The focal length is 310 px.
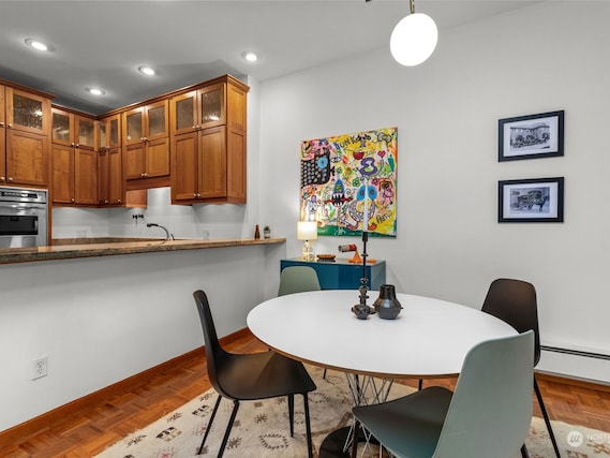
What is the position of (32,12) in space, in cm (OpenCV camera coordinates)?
(-215, -171, 245)

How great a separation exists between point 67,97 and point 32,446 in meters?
4.17

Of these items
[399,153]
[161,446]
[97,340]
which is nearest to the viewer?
[161,446]

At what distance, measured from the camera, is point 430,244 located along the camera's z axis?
111 inches

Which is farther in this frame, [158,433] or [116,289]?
[116,289]

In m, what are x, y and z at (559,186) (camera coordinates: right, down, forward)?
(1.91, -0.32, 2.35)

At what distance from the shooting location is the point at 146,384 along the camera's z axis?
2.30 m

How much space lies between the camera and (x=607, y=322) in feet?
7.33

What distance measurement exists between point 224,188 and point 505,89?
271 centimetres

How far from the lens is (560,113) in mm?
2342

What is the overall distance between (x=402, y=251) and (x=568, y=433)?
1619 millimetres

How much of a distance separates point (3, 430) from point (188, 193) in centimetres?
246

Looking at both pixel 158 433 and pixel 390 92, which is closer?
pixel 158 433

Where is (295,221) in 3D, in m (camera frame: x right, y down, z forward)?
(-0.11, -0.09, 3.58)

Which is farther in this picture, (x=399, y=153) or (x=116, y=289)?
(x=399, y=153)

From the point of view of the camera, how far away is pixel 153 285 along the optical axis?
2.40 m

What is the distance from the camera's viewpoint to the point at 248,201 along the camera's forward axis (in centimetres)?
364

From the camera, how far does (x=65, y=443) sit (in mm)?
1671

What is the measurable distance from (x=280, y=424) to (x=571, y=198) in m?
2.58

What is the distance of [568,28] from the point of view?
7.65 feet

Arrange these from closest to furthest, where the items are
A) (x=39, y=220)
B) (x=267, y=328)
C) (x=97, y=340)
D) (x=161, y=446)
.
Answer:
(x=267, y=328) → (x=161, y=446) → (x=97, y=340) → (x=39, y=220)

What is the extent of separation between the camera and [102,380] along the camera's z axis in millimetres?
2087

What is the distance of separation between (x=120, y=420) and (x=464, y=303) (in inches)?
105
